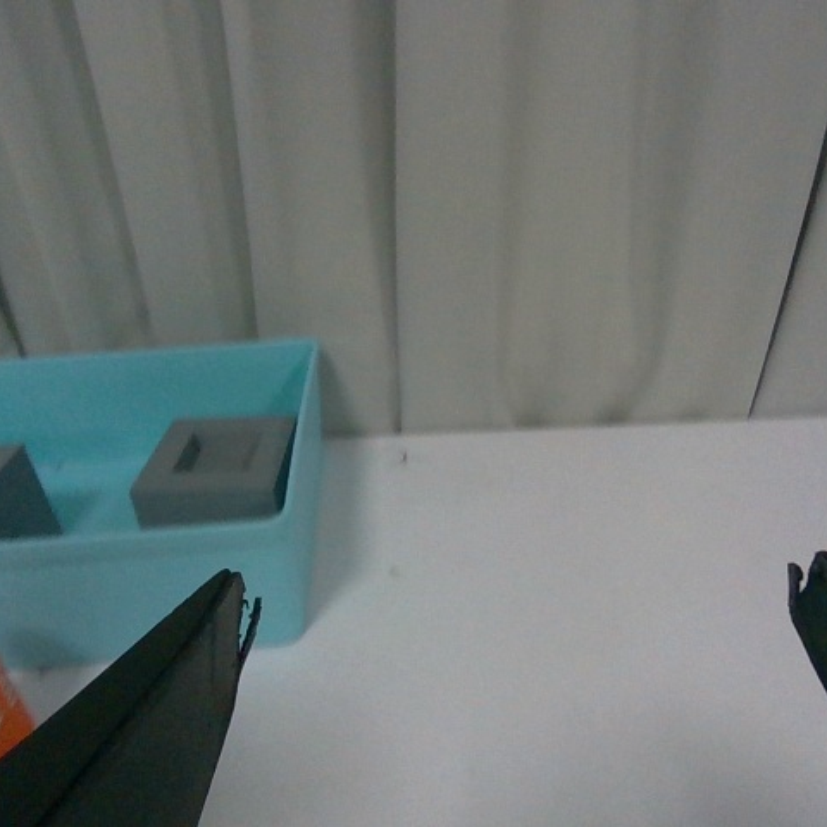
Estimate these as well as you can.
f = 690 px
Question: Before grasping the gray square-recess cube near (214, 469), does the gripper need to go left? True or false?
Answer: true

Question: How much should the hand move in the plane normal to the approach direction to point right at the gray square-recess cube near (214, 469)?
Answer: left 157 millimetres / down 184 millimetres

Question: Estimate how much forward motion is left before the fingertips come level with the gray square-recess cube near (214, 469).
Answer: 300 millimetres

